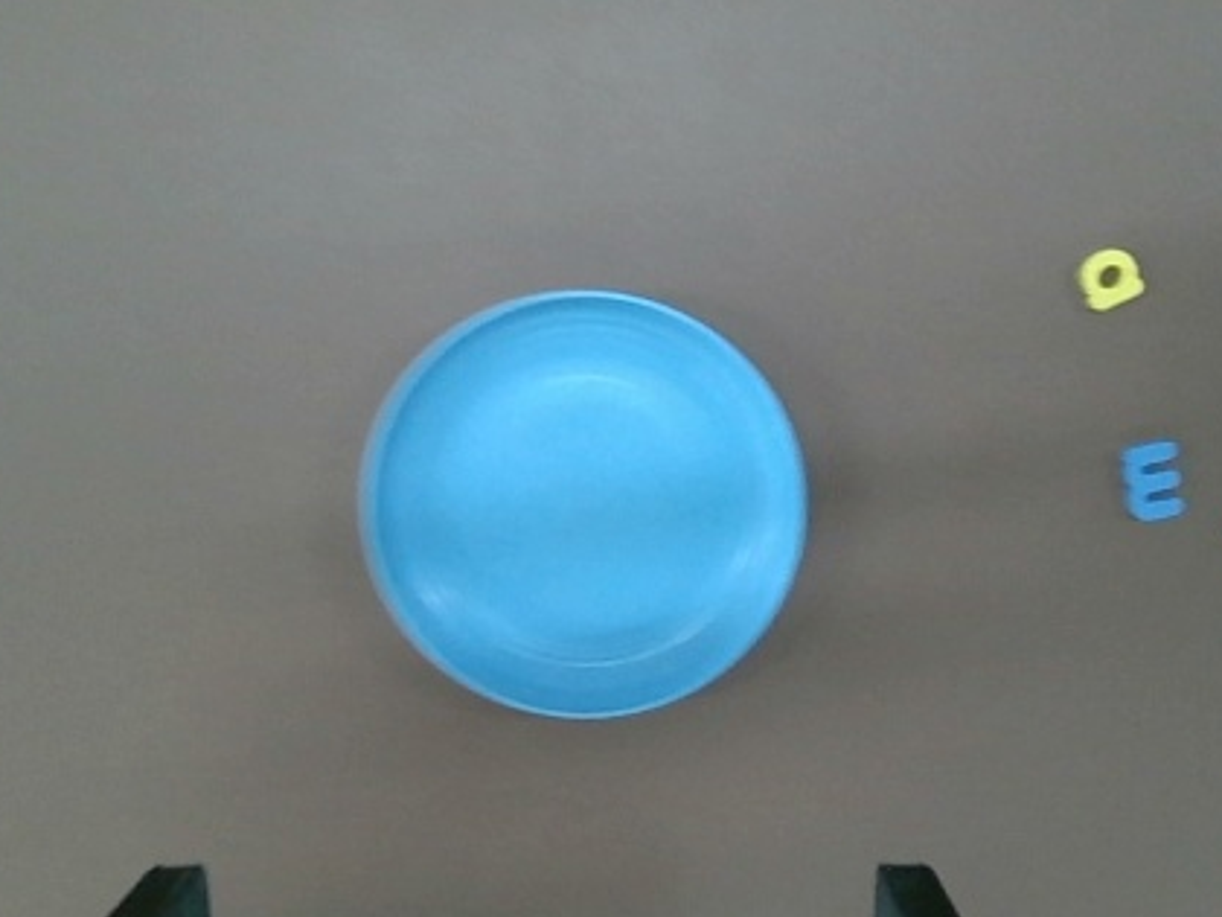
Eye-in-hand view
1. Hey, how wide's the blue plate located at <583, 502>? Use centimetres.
20.0 cm.
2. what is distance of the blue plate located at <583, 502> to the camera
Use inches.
20.6 in.
